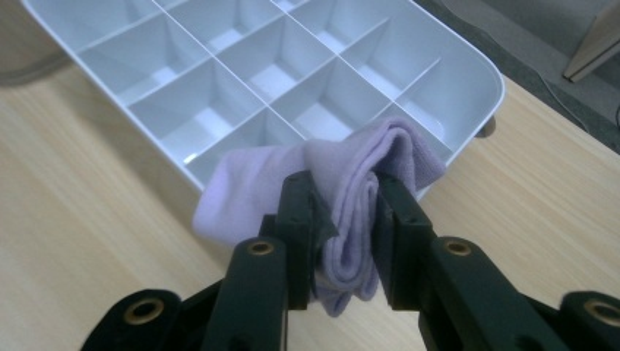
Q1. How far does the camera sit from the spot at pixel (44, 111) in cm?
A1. 26.6

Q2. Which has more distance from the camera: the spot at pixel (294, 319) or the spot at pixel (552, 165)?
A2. spot at pixel (552, 165)

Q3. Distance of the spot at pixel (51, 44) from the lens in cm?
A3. 29.0

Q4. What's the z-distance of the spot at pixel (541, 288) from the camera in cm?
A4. 27.2

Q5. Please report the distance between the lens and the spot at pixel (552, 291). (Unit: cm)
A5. 27.2

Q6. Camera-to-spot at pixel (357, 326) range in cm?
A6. 23.9

